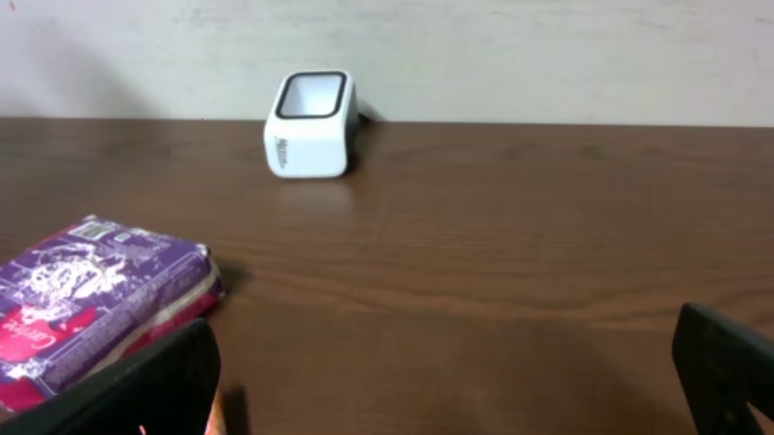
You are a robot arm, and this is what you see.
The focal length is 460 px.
<question>Does the purple snack pack seen at (111, 281) lie within pixel columns 0 to width / 2? Return JSON.</question>
<answer>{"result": "yes"}</answer>
<question>Looking at this photo directly, which side of the picture is the barcode seen at (93, 231) on, right or left? Return JSON.</question>
<answer>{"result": "left"}</answer>
<question>From the camera's view, which side of the barcode seen at (93, 231), left or right, is farther from the gripper? Return JSON.</question>
<answer>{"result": "left"}</answer>
